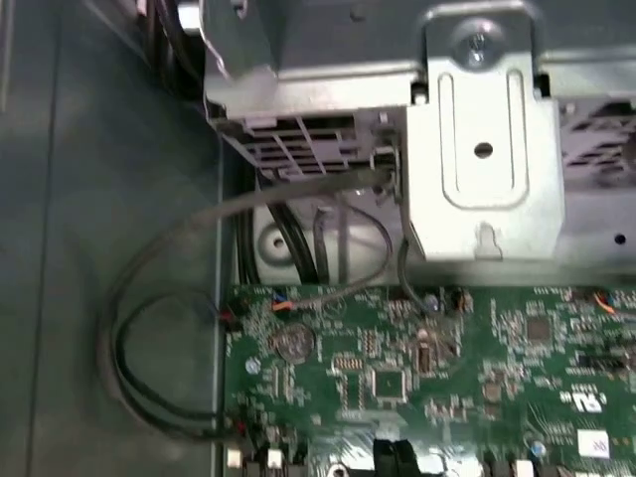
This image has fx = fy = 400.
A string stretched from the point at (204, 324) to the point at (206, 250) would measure 3.7 centimetres.
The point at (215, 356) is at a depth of 20.8 centimetres.
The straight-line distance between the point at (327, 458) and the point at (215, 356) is 7.9 centimetres.
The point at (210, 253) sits 20.6 centimetres from the camera.
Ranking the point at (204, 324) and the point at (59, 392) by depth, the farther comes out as the point at (204, 324).
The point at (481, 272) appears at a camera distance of 20.3 centimetres.
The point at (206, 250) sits 20.3 centimetres from the camera.
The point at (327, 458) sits 20.3 centimetres from the camera.
